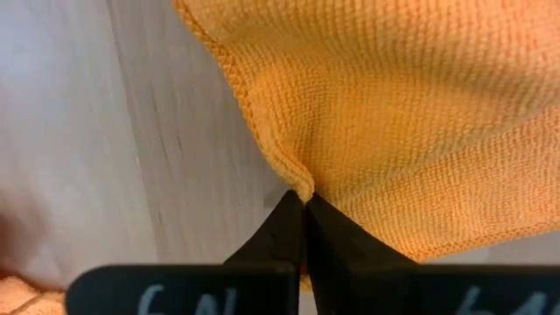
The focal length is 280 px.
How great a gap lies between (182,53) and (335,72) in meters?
0.048

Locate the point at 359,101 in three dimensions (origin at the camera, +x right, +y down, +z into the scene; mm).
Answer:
(26, -18, 93)

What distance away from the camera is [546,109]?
3.53 inches

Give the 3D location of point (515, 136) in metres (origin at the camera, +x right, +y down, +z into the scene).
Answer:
(0.079, -0.007, 0.094)

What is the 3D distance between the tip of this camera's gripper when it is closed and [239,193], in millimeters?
26

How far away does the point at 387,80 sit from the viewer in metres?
0.089

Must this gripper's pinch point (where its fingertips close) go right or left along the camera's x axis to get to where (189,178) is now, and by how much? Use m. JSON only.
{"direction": "left", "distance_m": 0.044}

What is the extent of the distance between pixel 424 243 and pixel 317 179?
50 millimetres

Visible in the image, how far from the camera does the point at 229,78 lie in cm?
8.8

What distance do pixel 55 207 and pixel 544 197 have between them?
190mm

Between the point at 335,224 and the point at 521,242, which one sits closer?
the point at 335,224

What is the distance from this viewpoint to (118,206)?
11.5 centimetres

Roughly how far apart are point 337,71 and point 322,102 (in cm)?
1.1

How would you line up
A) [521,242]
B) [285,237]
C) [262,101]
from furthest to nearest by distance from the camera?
[521,242]
[262,101]
[285,237]

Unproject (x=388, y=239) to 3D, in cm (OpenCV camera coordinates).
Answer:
(4.2, 3.1, 10.9)

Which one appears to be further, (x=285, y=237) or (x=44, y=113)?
(x=44, y=113)

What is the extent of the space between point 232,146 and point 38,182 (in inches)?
3.19

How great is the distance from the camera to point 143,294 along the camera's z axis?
0.115ft

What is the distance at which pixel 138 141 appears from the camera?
0.102m

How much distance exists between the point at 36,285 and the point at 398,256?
168 millimetres

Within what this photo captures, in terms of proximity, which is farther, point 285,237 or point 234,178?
point 234,178

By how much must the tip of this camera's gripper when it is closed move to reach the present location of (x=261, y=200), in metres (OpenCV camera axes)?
(-0.017, -0.002, 0.002)

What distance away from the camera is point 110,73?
9.2cm

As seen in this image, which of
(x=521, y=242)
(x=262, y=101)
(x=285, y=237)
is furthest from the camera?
(x=521, y=242)

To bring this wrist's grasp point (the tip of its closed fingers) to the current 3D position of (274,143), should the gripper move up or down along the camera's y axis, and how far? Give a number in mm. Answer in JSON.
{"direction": "up", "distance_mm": 23}

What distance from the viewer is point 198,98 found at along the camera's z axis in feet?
0.310

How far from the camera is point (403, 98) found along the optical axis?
3.55 inches
